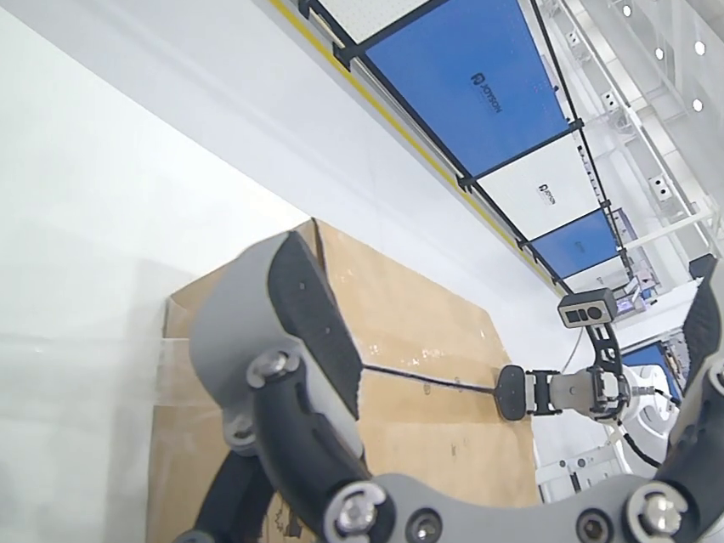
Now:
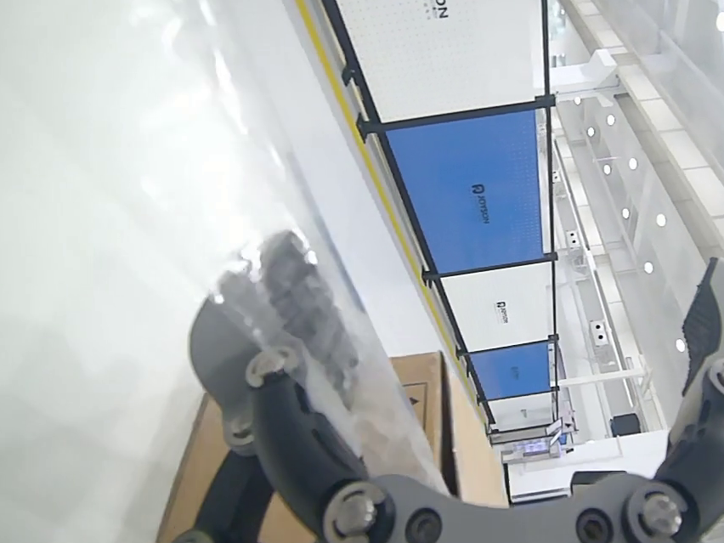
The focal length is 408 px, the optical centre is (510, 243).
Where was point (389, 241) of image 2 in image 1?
[413, 161]
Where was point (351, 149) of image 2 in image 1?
[339, 83]
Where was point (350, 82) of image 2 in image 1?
[310, 13]
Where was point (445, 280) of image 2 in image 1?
[482, 181]
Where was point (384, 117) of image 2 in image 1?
[357, 37]
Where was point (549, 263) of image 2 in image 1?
[576, 132]
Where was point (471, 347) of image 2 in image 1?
[530, 235]
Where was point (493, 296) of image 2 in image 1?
[533, 182]
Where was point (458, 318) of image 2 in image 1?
[507, 212]
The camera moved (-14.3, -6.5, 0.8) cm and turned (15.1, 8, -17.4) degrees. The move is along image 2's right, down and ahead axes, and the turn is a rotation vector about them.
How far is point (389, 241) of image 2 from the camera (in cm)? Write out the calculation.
In image 1: (413, 161)
Lens distortion: small
Without the rotation = (413, 161) rotated by (-15.1, -8, 17.4) degrees = (368, 233)
Parallax in x = 368 - 389 = -21 px
Pixels from centre = 368 - 510 = -142 px
Depth = (focal length * move right - pixels from centre * move ahead) / parallax = (408 * (-14.3) - (-142) * 0.8) / (-21) = (-5834.4 - (-113.6)) / (-21) = -5720.8 / (-21) = 272.4 cm
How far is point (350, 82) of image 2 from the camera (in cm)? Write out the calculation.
In image 1: (310, 13)
Lens distortion: too large to triangulate
Depth by eye: about 228.6 cm
